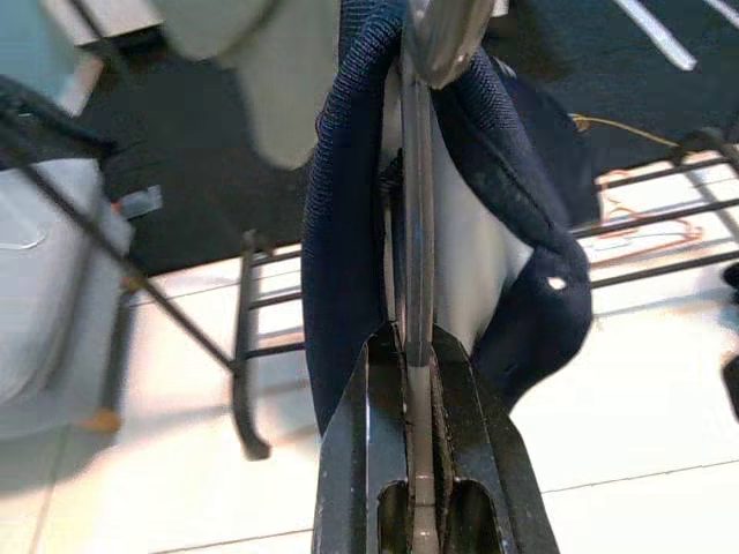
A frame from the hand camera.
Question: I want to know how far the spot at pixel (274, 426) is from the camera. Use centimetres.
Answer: Approximately 88.9 cm.

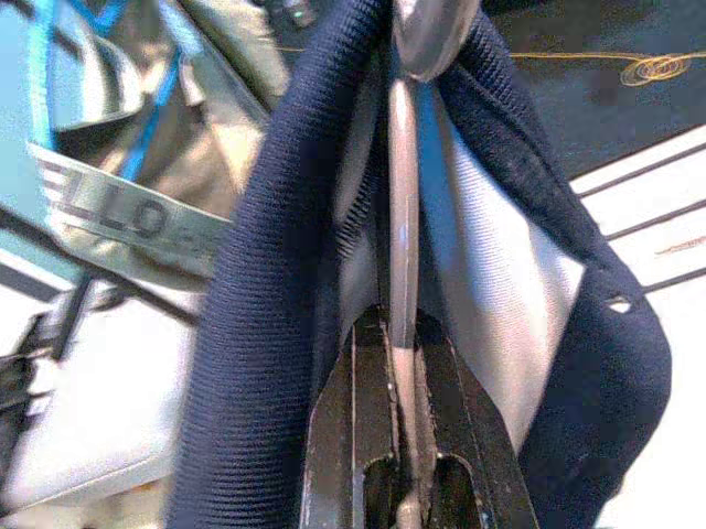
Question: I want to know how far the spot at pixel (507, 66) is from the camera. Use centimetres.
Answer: Approximately 9.5 cm.

